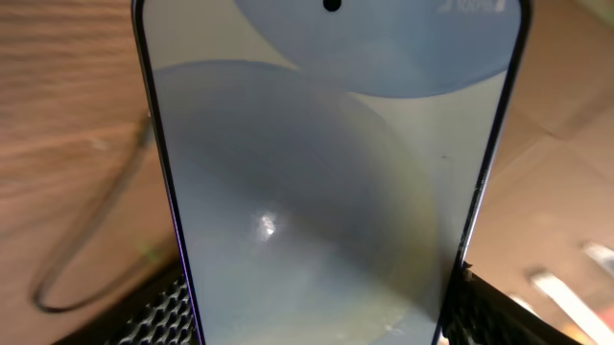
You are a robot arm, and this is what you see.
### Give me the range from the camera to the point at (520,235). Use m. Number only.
0.818

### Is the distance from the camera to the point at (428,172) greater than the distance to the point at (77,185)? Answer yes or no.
no

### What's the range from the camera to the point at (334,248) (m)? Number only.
0.081

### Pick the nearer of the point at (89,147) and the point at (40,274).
point at (89,147)

